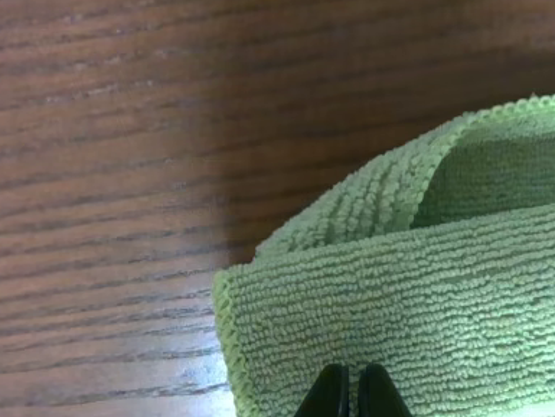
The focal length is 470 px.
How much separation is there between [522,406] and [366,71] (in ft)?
0.27

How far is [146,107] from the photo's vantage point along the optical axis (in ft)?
0.39

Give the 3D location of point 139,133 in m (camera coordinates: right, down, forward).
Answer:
(-0.033, -0.018, 0.121)

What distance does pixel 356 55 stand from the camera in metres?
0.11

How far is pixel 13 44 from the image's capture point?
0.12m

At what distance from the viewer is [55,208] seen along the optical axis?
0.13 m

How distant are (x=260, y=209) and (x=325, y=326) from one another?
0.04 metres

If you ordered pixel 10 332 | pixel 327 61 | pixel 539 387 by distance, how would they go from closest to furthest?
pixel 539 387
pixel 327 61
pixel 10 332

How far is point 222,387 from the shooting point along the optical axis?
130 millimetres

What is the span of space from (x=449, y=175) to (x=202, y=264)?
6.7 centimetres

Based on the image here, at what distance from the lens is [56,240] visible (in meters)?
0.13

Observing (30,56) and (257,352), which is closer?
(257,352)

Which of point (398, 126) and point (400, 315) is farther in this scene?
point (398, 126)

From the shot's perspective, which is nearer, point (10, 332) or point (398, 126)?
point (398, 126)

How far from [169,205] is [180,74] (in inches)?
1.26

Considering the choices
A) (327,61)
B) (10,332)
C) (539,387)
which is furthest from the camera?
(10,332)

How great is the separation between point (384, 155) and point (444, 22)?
3.4cm

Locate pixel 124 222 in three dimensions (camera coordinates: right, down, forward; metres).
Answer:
(-0.038, 0.004, 0.125)

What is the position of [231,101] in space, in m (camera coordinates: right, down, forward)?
(-0.011, -0.026, 0.117)

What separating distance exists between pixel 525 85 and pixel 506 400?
0.07m

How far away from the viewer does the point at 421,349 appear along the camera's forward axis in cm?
9.0

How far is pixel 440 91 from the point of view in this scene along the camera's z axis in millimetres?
110

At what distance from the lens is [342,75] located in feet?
0.37
